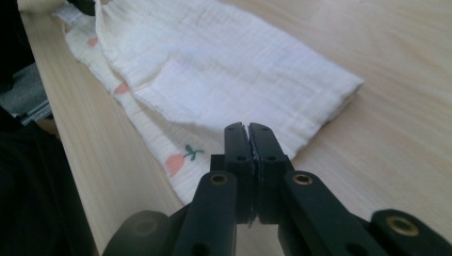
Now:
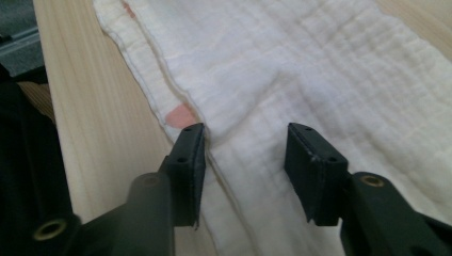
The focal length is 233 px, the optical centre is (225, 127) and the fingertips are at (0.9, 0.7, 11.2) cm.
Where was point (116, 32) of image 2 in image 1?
[83, 58]
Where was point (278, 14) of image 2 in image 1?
[171, 22]
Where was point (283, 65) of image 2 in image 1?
[173, 46]
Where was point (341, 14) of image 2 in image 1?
[199, 10]
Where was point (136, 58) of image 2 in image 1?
[96, 67]
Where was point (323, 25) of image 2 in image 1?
[192, 19]
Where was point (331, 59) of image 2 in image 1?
[199, 34]
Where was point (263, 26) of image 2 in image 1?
[163, 30]
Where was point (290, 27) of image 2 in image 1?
[177, 26]
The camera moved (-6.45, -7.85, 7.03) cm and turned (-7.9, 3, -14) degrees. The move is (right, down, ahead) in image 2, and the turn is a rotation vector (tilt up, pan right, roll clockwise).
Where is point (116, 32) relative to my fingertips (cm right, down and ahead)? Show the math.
Match in image 1: (83, 58)
Lens distortion: small
Without the rotation = (83, 58) rotated by (7.9, -3, 14) degrees = (83, -20)
Shift in y = -20 - 32 = -52 px
Pixels from centre = -20 - 127 = -147 px
Depth = (focal length * move down - pixels from centre * move ahead) / shift = (233 * (-7.85) - (-147) * 7.03) / (-52) = (-1829.05 - (-1033.41)) / (-52) = -795.64 / (-52) = 15.3 cm
Right of the camera = (x - centre x) * depth / focal length = (116 - 225) * 15.3 / 233 = -7.2 cm
Down from the camera = (y - centre y) * depth / focal length = (32 - 127) * 15.3 / 233 = -6.2 cm
From the fingertips = (right, down, depth) - fingertips = (-7.2, -6.2, 15.3) - (0.9, 0.7, 11.2) = (-8.1, -6.9, 4.1) cm
Between the fingers? no
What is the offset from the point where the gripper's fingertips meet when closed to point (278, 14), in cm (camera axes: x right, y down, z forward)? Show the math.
Match in image 1: (171, 22)
Lens distortion: small
Without the rotation = (171, 22) rotated by (7.9, -3, 14) degrees = (187, -34)
Shift in x = 187 - 278 = -91 px
Pixels from centre = 187 - 225 = -38 px
Depth = (focal length * move right - pixels from centre * move ahead) / shift = (233 * (-6.45) - (-38) * 7.03) / (-91) = (-1502.85 - (-267.14)) / (-91) = -1235.71 / (-91) = 13.6 cm
Right of the camera = (x - centre x) * depth / focal length = (278 - 225) * 13.6 / 233 = 3.1 cm
Down from the camera = (y - centre y) * depth / focal length = (14 - 127) * 13.6 / 233 = -6.6 cm
From the fingertips = (right, down, depth) - fingertips = (3.1, -6.6, 13.6) - (0.9, 0.7, 11.2) = (2.2, -7.3, 2.4) cm
Between the fingers? no
